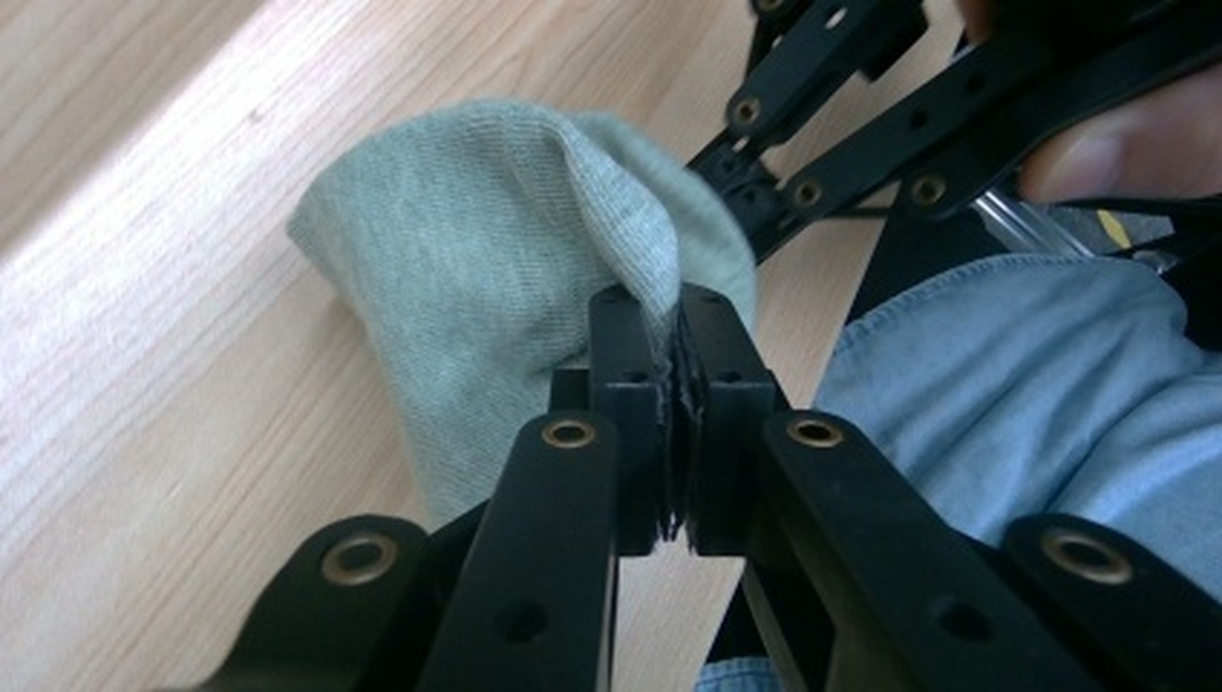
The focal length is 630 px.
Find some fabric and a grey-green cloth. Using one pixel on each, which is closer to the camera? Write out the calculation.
Fabric: pixel (1021, 379), depth ≈ 25.6 cm
Grey-green cloth: pixel (511, 206), depth ≈ 10.2 cm
Comparison: 10.2 < 25.6
Closer: grey-green cloth
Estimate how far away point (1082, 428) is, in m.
0.24
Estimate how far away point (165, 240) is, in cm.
13.3
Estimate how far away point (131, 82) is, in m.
0.14
